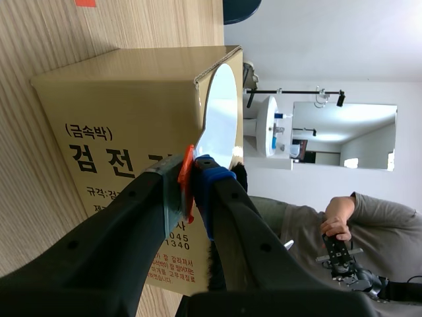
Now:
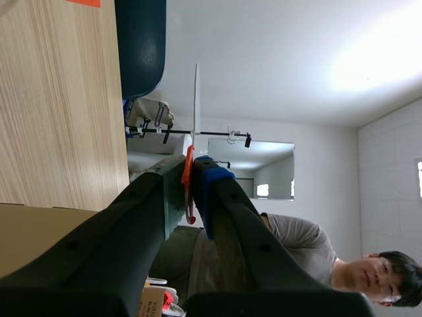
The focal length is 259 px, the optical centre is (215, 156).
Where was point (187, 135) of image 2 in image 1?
[272, 97]
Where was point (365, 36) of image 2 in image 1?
out of view
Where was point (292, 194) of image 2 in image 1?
[389, 168]
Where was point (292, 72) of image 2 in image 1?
[405, 13]
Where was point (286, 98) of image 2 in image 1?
[392, 51]
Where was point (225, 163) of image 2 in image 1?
[311, 130]
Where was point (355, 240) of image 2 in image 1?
out of view
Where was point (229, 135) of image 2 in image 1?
[318, 93]
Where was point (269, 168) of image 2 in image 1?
[361, 139]
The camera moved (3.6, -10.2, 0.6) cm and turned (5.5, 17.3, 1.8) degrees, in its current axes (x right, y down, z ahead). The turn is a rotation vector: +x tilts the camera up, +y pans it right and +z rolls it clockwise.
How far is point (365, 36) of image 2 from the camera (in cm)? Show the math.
Match in image 1: out of view, so can't triangulate
Depth ~ 133.1 cm
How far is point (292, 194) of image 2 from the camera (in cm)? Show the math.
Match in image 1: (389, 168)
Lens distortion: small
Without the rotation = (389, 168) rotated by (-5.5, -17.3, -1.8) degrees = (294, 186)
Parallax in y = 186 - 194 = -8 px, too small to triangulate
Depth ~ 258.1 cm
